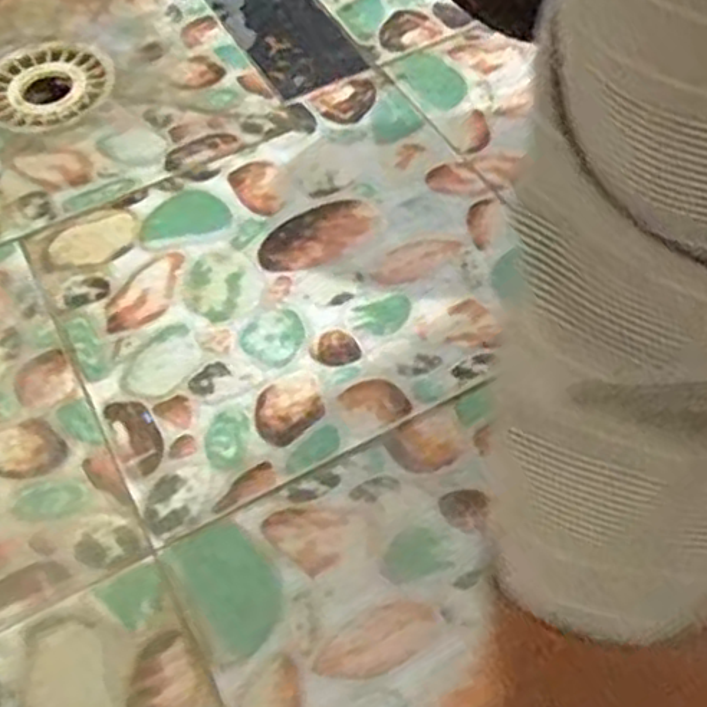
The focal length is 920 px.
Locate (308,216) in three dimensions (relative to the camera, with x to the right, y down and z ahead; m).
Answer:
(-0.031, -0.095, 0.636)

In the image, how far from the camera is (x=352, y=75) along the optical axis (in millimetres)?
722

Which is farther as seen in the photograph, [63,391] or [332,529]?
[63,391]

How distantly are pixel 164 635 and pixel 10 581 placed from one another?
9.0 centimetres

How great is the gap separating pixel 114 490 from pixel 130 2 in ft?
1.57

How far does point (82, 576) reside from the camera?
19.39 inches

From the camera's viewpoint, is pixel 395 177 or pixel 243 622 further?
pixel 395 177

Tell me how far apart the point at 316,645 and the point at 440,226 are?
0.29 m

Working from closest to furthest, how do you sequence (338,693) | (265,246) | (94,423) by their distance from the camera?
(338,693), (94,423), (265,246)

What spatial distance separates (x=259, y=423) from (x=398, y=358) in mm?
92

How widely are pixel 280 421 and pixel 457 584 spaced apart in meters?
0.14

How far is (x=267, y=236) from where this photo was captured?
625 mm

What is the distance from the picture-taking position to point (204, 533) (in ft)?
1.65

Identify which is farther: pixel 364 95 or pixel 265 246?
pixel 364 95

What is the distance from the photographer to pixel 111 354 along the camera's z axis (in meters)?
0.58

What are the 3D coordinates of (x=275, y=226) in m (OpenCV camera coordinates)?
(-0.053, -0.087, 0.632)

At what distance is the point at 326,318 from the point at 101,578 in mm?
203

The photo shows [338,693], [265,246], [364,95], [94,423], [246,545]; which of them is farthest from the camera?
[364,95]

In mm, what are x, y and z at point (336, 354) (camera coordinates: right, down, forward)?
(-10, 0, 561)

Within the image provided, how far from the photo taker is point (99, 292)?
0.61 meters

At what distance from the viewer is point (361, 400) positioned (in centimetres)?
54.0

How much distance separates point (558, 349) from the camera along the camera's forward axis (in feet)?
0.78

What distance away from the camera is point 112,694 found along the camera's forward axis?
0.46 meters
